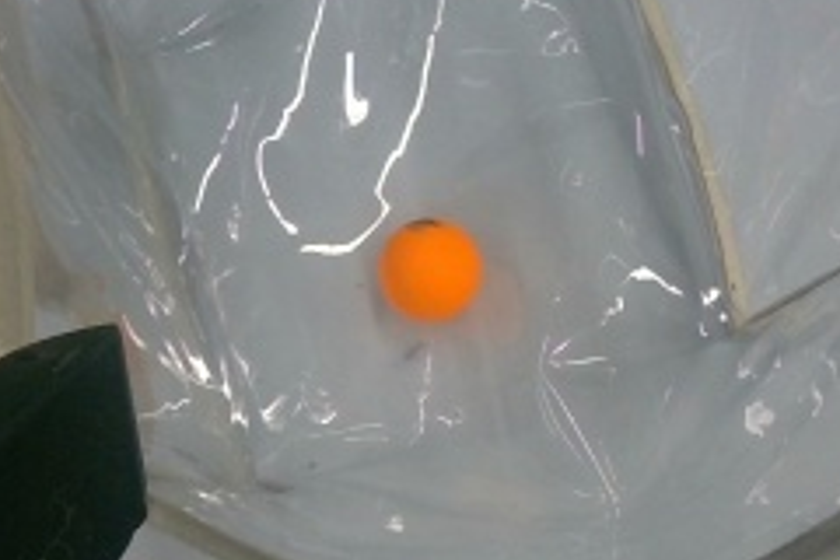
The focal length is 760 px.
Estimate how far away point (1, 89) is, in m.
0.117
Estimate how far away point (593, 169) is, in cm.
33.1
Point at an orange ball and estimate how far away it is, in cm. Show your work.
Location: (428, 271)
Edges: (379, 271), (481, 271)
Size in pixels = 481 - 379 = 102 px
True size: about 4.0 cm
Distance = focal length * true size / size in pixels = 760 * 4.0 / 102 = 29.8 cm
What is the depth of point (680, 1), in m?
0.340
